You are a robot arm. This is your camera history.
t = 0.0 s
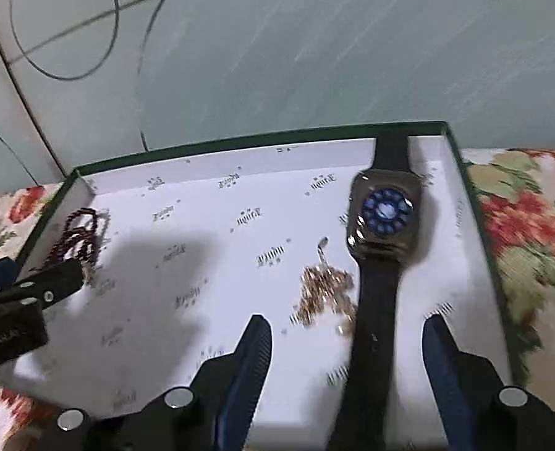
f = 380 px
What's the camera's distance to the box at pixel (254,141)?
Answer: roughly 28.1 centimeters
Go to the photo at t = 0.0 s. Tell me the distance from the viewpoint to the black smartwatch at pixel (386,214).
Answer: roughly 19.3 centimeters
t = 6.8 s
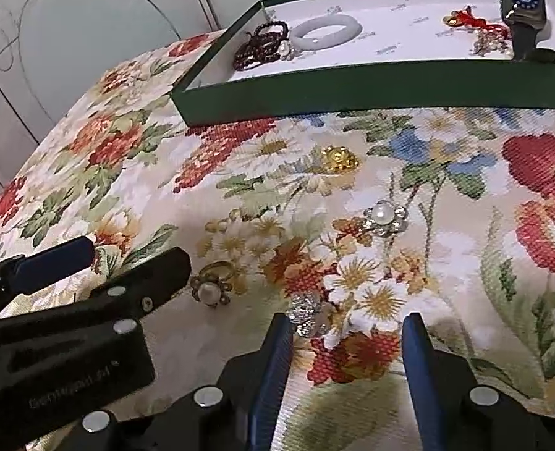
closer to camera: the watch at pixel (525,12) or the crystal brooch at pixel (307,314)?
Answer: the crystal brooch
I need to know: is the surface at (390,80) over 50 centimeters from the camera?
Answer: no
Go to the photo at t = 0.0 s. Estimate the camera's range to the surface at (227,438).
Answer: roughly 7.3 centimeters
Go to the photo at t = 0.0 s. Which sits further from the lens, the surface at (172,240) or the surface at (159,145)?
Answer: the surface at (159,145)
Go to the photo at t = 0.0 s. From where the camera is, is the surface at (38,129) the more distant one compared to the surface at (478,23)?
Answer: yes
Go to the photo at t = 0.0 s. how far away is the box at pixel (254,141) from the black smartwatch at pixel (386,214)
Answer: roughly 12.9 centimeters
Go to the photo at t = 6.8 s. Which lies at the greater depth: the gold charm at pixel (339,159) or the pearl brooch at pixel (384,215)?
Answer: the gold charm
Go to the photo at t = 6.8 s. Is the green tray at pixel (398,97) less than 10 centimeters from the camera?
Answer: no
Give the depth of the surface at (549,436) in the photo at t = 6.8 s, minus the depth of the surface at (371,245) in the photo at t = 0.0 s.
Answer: -13.9 centimeters
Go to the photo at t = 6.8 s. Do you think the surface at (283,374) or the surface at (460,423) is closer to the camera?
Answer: the surface at (460,423)
